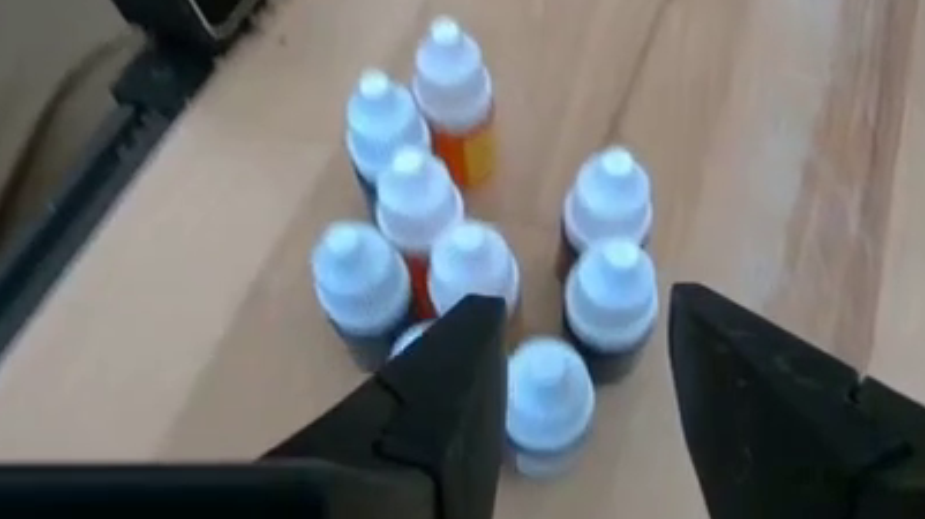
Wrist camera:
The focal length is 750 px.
Q1. If a flashlight at the small white-capped bottle at pixel (552, 390) were aimed straight at the white cap at pixel (363, 282), which way across the photo would its beam point, right or left?
A1. left

Q2. If a loop walks image rows from top to bottom, which of the small white-capped bottle at pixel (552, 390) or the white cap at pixel (363, 282) does it hit first?
A2. the white cap

Q3. If every pixel's y is replaced by the image height minus y, which side of the white cap at pixel (363, 282) does the small white-capped bottle at pixel (552, 390) land on, left or right?
A3. right

Q4. Suppose the picture is drawn on a screen starting at its bottom row. Which shows up first, the white cap at pixel (363, 282) or the small white-capped bottle at pixel (552, 390)?
A4. the small white-capped bottle

